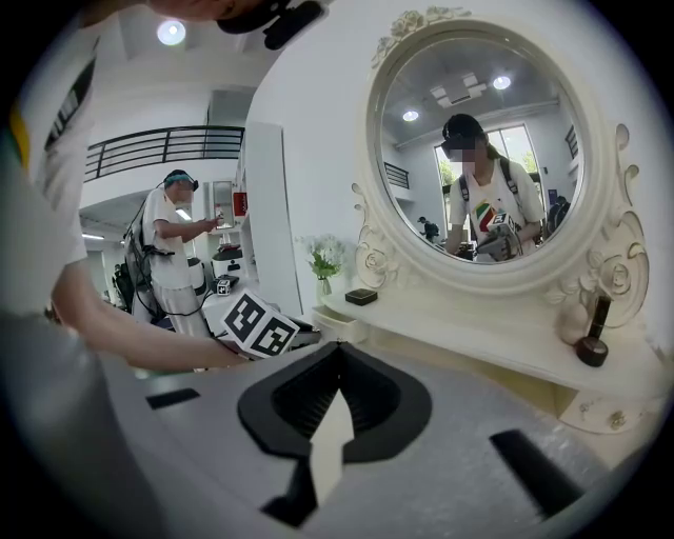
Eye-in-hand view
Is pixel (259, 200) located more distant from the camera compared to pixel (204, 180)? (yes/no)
no
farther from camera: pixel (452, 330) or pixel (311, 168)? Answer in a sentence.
Pixel (311, 168) is farther.
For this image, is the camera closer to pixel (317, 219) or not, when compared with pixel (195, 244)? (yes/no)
yes
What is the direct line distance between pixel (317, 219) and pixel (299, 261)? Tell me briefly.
Just about 38.0cm.
